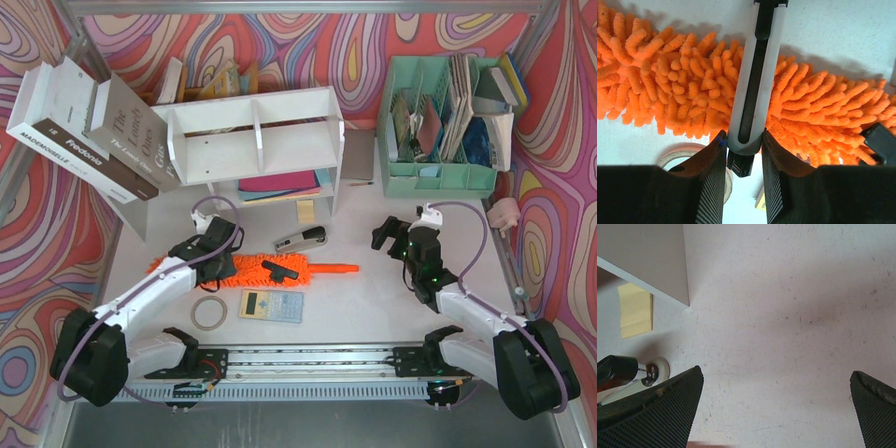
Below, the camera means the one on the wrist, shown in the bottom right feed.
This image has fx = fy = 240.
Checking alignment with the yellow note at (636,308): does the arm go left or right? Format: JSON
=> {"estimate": "left"}
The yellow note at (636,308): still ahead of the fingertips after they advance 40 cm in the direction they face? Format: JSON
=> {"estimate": false}
